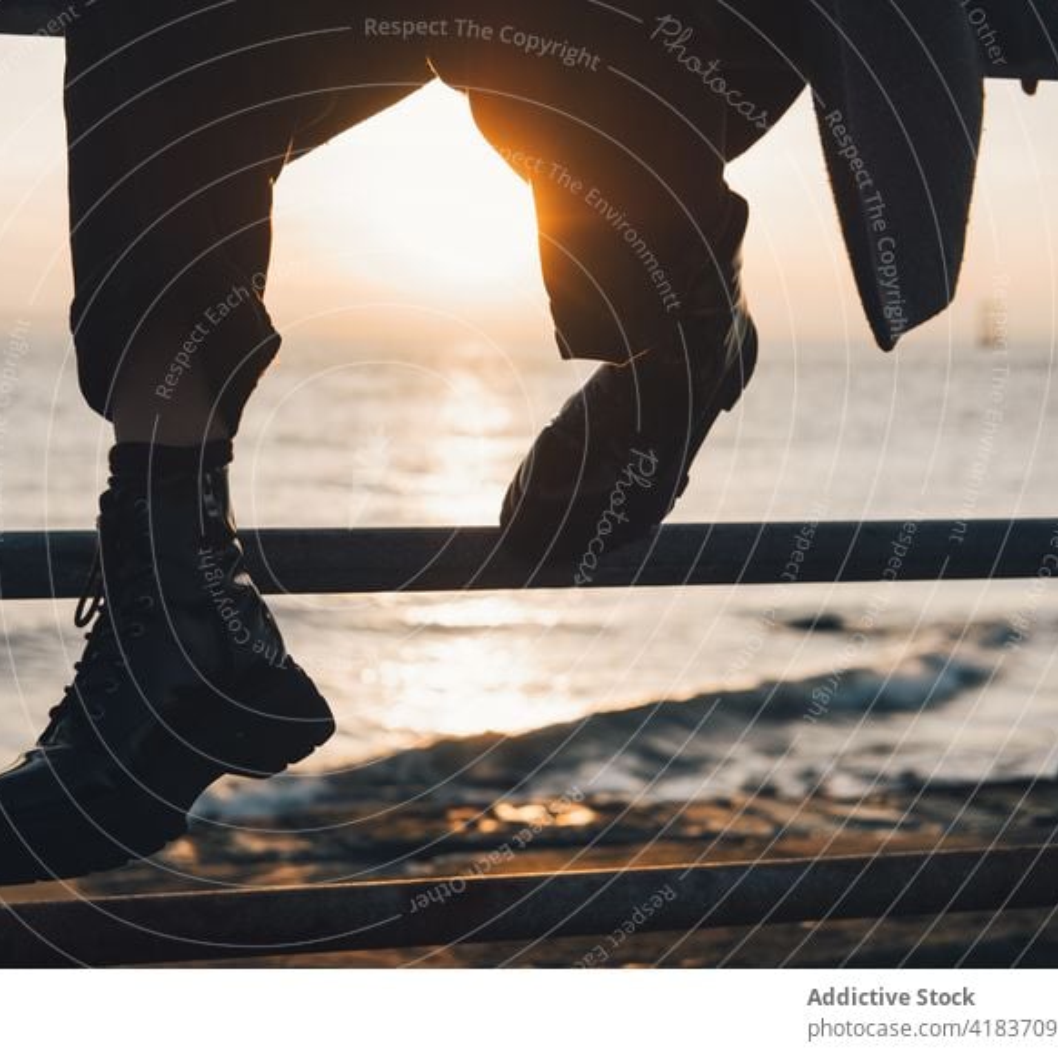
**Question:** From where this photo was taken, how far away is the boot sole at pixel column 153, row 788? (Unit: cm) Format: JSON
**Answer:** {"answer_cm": 153.3}

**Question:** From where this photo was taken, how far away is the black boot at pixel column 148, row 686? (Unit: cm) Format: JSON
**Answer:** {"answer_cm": 155.5}

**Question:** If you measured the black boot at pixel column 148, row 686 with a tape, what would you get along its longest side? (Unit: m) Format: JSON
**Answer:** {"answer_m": 0.301}

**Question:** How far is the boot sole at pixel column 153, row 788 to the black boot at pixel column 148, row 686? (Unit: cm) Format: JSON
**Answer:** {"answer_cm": 6.8}

